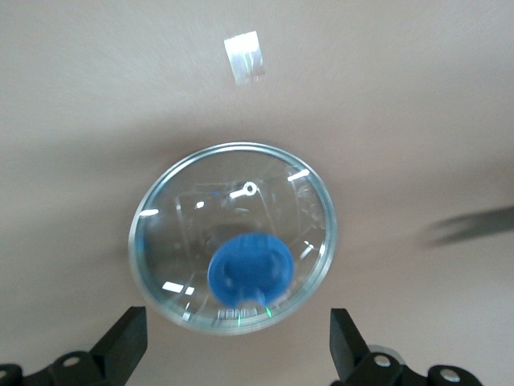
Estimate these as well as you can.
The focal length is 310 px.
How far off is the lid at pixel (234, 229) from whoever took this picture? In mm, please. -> about 266 mm
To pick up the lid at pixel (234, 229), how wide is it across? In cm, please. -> about 18.0 cm
